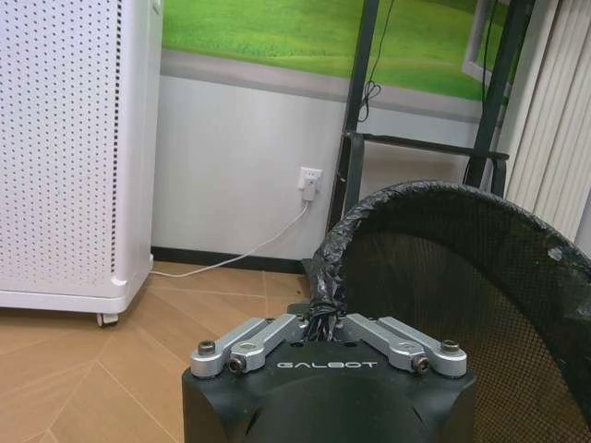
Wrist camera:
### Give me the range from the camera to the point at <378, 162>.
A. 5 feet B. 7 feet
A

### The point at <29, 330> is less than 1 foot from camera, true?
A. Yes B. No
B

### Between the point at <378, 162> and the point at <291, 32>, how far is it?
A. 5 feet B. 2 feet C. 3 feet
B

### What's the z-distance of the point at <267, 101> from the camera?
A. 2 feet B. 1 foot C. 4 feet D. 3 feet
C

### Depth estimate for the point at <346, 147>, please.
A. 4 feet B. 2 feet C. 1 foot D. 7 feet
A

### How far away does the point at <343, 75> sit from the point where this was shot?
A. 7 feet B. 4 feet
B

